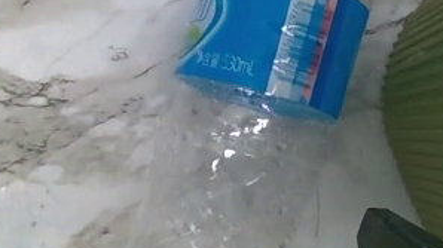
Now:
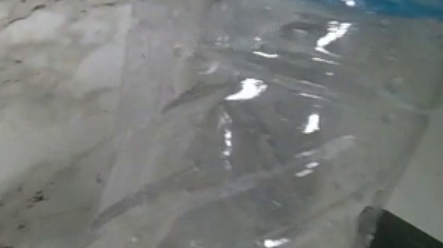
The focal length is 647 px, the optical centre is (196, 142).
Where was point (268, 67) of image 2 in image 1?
[231, 144]
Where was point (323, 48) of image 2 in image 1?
[259, 133]
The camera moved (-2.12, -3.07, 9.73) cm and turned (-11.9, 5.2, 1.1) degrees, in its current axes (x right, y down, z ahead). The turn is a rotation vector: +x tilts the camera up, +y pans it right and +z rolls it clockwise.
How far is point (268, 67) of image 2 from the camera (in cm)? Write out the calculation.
Match in image 1: (231, 144)
Lens distortion: small
Without the rotation = (231, 144) rotated by (11.9, -5.2, -1.1) degrees = (171, 8)
Parallax in x = 171 - 268 = -97 px
Pixels from centre = 171 - 196 = -25 px
Depth = (focal length * move right - pixels from centre * move ahead) / parallax = (647 * (-2.12) - (-25) * 9.73) / (-97) = (-1371.64 - (-243.25)) / (-97) = -1128.39 / (-97) = 11.6 cm
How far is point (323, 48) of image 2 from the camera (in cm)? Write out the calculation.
Match in image 1: (259, 133)
Lens distortion: small
Without the rotation = (259, 133) rotated by (11.9, -5.2, -1.1) degrees = (199, -4)
Parallax in x = 199 - 323 = -124 px
Pixels from centre = 199 - 196 = 3 px
Depth = (focal length * move right - pixels from centre * move ahead) / parallax = (647 * (-2.12) - 3 * 9.73) / (-124) = (-1371.64 - 29.19) / (-124) = -1400.83 / (-124) = 11.3 cm
